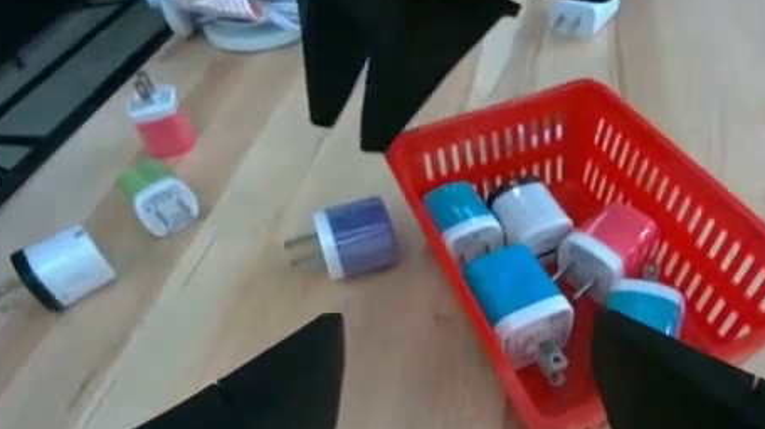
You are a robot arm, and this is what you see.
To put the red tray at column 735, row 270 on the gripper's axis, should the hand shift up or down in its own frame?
down
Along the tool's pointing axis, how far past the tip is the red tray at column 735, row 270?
roughly 9.2 cm
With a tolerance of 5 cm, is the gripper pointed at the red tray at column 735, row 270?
no
